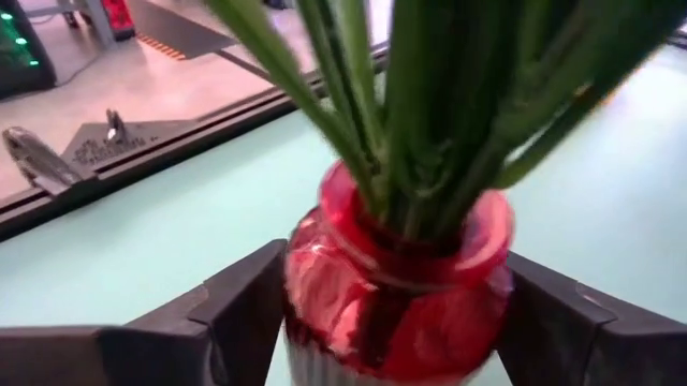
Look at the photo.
Operator: What distance is the red vase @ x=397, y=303 from the robot's fingertips (millimetres)?
Robot: 38
